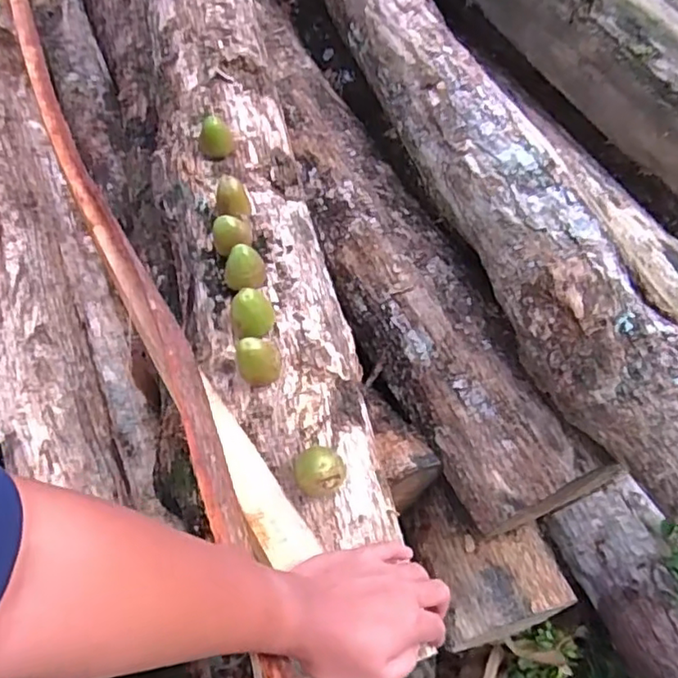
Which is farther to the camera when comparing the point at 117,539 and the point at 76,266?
the point at 76,266

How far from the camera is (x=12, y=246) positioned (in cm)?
93.3

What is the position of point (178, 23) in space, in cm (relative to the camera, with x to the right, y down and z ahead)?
(-23.8, -46.7, 89.1)

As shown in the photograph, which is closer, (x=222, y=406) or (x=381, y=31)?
(x=222, y=406)

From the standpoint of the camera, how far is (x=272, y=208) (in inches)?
29.11

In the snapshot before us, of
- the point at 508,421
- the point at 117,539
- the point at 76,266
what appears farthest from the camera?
the point at 76,266

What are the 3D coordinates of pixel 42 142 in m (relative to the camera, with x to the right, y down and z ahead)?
(-0.545, -0.361, 1.110)

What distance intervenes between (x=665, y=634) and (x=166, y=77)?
1054 mm

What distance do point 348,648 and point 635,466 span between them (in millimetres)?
331

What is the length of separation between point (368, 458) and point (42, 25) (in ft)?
4.102

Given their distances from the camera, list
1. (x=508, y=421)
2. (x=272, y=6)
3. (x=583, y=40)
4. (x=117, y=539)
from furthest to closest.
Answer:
(x=272, y=6) > (x=583, y=40) > (x=508, y=421) > (x=117, y=539)

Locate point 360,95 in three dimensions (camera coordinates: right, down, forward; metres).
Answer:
(0.040, -0.453, 1.120)

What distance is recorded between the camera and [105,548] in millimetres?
311

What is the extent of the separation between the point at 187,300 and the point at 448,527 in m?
0.458

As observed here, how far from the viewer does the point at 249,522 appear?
54.1 cm

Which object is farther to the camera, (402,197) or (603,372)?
(402,197)

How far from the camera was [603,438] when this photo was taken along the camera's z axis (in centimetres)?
61.4

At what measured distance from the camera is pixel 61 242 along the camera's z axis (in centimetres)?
99.4

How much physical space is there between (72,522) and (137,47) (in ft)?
3.316

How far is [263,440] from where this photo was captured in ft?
1.998

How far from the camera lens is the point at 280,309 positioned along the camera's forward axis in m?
0.669

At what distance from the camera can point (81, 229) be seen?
1.024m

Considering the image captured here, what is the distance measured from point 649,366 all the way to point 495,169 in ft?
0.969
